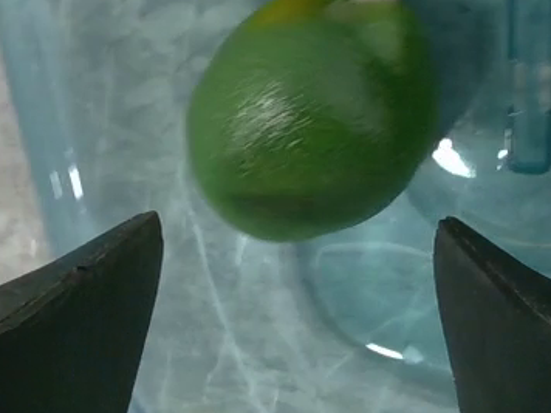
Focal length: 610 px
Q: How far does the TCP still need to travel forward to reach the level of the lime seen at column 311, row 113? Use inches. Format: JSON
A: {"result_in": 0.8}
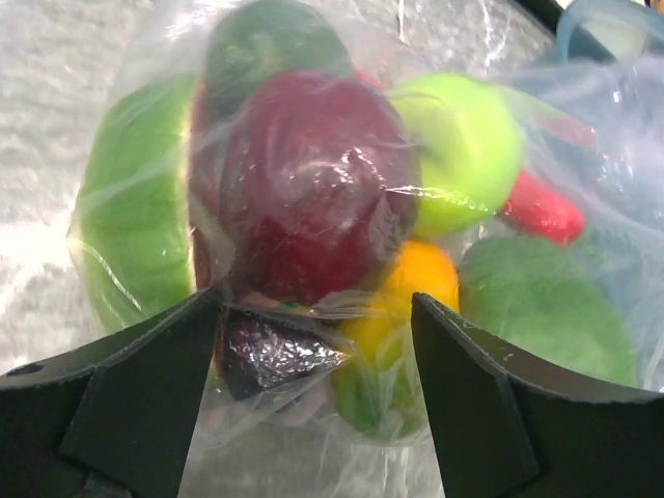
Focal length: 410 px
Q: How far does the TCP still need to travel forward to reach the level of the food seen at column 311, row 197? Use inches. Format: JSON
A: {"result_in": 0.7}
